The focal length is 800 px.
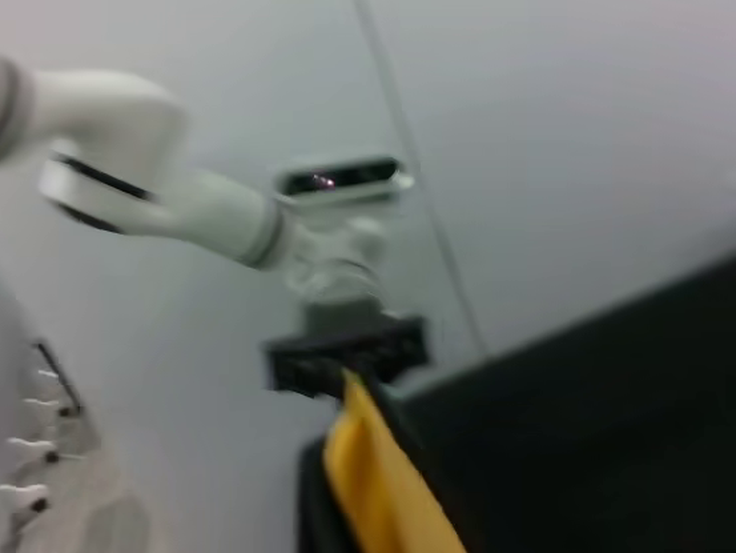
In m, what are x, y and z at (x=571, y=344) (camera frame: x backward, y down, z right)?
(-0.888, 0.075, 0.224)

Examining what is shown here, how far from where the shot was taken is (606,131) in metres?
0.85

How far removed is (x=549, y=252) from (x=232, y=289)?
0.35 m

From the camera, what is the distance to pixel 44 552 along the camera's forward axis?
2191 millimetres

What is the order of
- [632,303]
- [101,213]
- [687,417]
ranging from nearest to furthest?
[101,213]
[687,417]
[632,303]

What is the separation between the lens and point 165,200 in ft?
1.83

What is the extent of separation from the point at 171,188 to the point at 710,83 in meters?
0.59

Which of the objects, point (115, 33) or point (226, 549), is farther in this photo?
point (226, 549)

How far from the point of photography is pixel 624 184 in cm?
87.4

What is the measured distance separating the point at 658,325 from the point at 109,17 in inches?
25.15

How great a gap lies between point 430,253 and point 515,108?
0.18 metres

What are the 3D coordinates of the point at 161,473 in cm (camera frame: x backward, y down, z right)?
(-90.2, 22.0, -23.0)

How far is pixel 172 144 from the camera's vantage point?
554 millimetres

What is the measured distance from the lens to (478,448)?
2.644 feet

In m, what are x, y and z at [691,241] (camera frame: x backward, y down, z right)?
(-0.904, -0.038, 0.360)

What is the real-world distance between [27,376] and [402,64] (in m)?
2.29

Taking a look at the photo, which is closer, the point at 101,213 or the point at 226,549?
the point at 101,213

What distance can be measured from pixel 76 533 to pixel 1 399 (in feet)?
1.79

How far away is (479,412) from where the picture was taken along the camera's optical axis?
84.8 centimetres

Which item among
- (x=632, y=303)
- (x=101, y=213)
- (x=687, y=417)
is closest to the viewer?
(x=101, y=213)

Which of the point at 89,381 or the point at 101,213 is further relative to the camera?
the point at 89,381

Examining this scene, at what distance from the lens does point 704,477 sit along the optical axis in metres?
0.69

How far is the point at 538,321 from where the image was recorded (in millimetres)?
909
